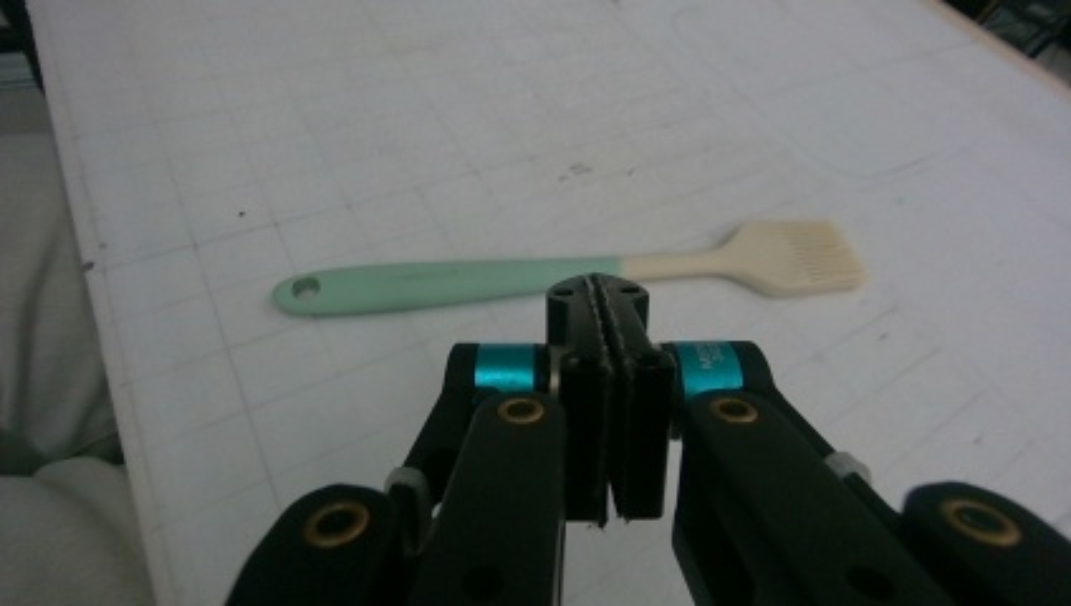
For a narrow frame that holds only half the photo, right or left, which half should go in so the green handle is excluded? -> right
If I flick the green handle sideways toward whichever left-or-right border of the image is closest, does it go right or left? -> left
